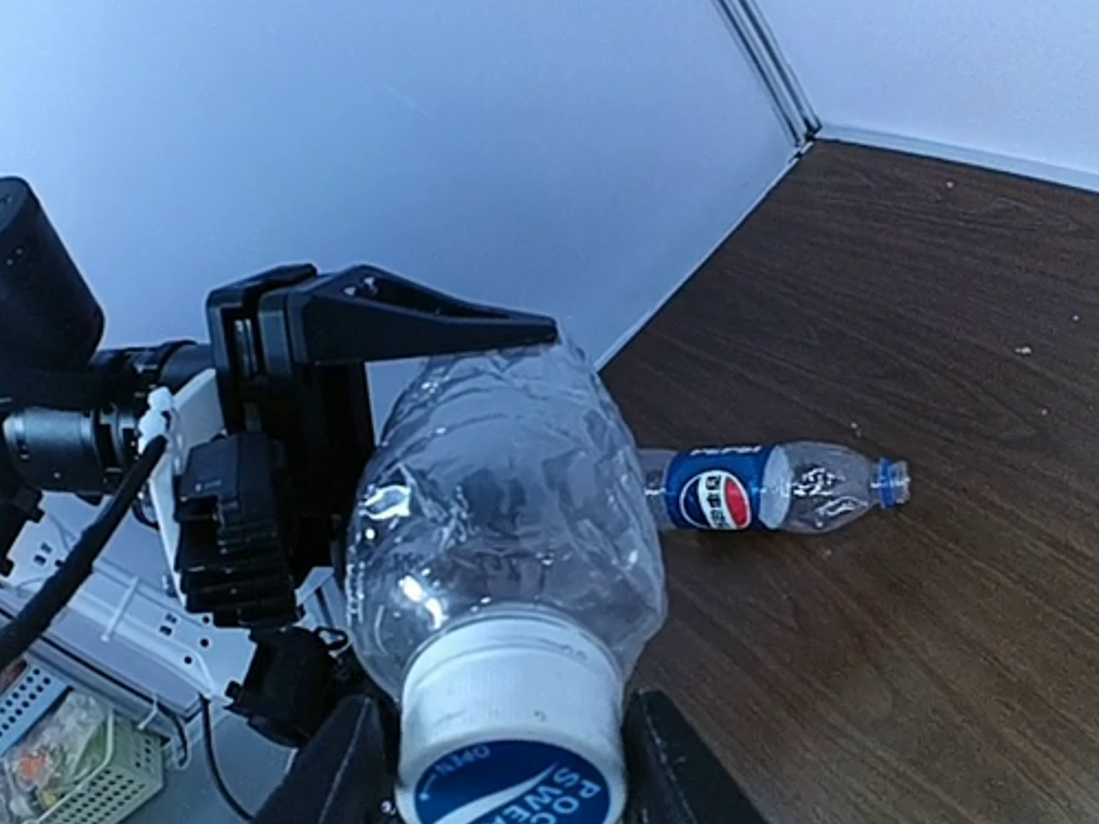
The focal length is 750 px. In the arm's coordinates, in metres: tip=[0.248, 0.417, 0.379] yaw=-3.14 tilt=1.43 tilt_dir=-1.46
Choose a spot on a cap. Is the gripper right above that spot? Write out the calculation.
Cap: at (511, 699)
Where the gripper would land: (502, 731)
Error right in the picture ≈ 0.011 m
Error up in the picture ≈ -0.004 m
Picture right, in the arm's axes = (cos(yaw), sin(yaw)) = (cos(-3.14), sin(-3.14)) = (-1.000, -0.002)
Picture up, in the arm's axes = (-sin(yaw), cos(yaw)) = (0.002, -1.000)
Move = error right * picture right + error up * picture up = 0.011 * (-1.000, -0.002) + (-0.004) * (0.002, -1.000) = (-0.011, 0.004) m
New position = tip + move = (0.248, 0.417) + (-0.011, 0.004) = (0.237, 0.421) m
Length of the move = sqrt((-0.011)^2 + 0.004^2) = 0.012 m
Lined up (within 0.02 m)? 0.012 < 0.02, so yes
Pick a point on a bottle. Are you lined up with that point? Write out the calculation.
Bottle: at (803, 488)
Where the gripper would land: (502, 731)
Error right in the picture ≈ 0.020 m
Error up in the picture ≈ 0.272 m
Picture right, in the arm's axes = (cos(yaw), sin(yaw)) = (cos(-3.14), sin(-3.14)) = (-1.000, -0.002)
Picture up, in the arm's axes = (-sin(yaw), cos(yaw)) = (0.002, -1.000)
Move = error right * picture right + error up * picture up = 0.020 * (-1.000, -0.002) + 0.272 * (0.002, -1.000) = (-0.019, -0.272) m
New position = tip + move = (0.248, 0.417) + (-0.019, -0.272) = (0.229, 0.145) m
Length of the move = sqrt((-0.019)^2 + (-0.272)^2) = 0.273 m
Lined up (within 0.02 m)? 0.273 >= 0.02, so no
